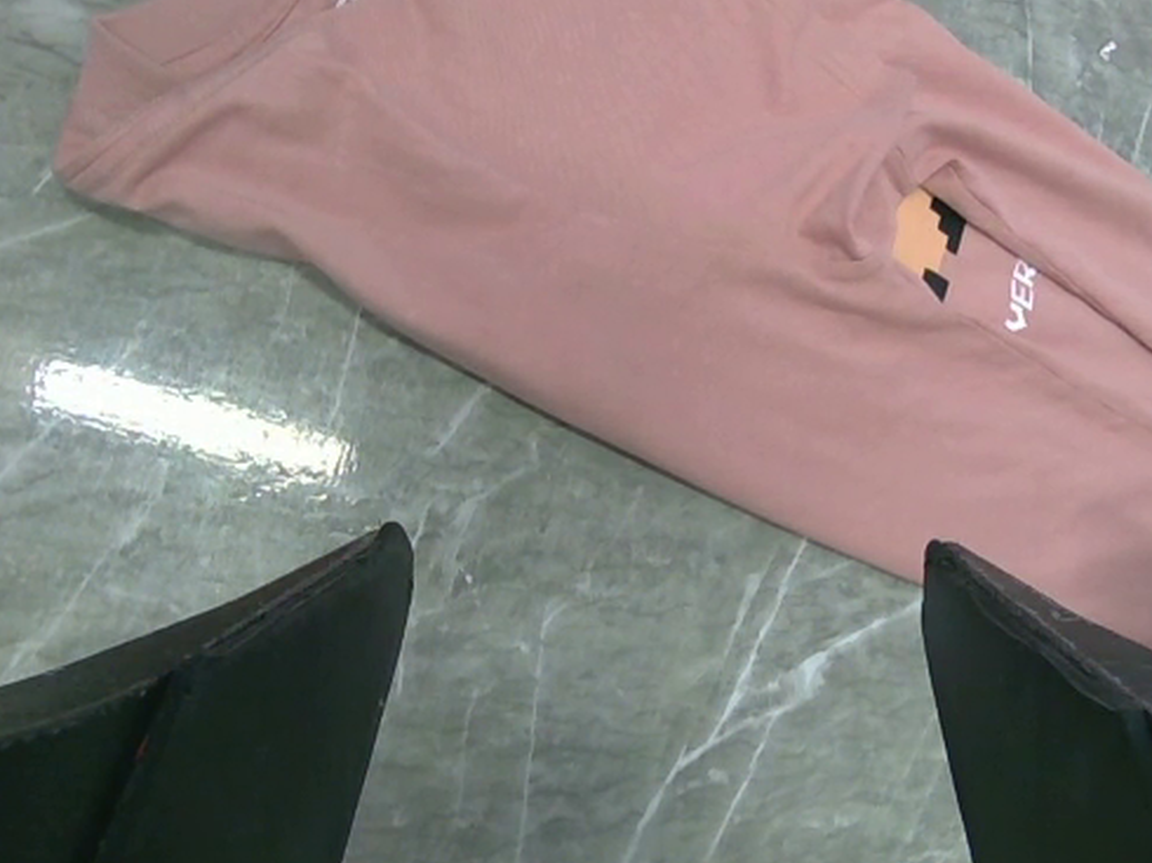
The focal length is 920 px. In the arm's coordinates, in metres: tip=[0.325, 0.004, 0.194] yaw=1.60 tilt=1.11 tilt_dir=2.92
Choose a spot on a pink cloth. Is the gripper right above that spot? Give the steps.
Pink cloth: at (600, 130)
Going straight down, the gripper lands at: (444, 579)
Offset right in the picture ≈ 0.047 m
Offset up in the picture ≈ 0.171 m
Picture right, in the arm's axes = (cos(yaw), sin(yaw)) = (cos(1.60), sin(1.60)) = (-0.029, 1.000)
Picture up, in the arm's axes = (-sin(yaw), cos(yaw)) = (-1.000, -0.029)
Move = offset right × picture right + offset up × picture up = 0.047 × (-0.029, 1.000) + 0.171 × (-1.000, -0.029) = (-0.172, 0.042) m
Target = tip + move = (0.325, 0.004) + (-0.172, 0.042) = (0.153, 0.046) m
Length of the move = √((-0.172)² + 0.042²) = 0.177 m
Lined up (within 0.02 m)? 0.177 ≥ 0.02, so no
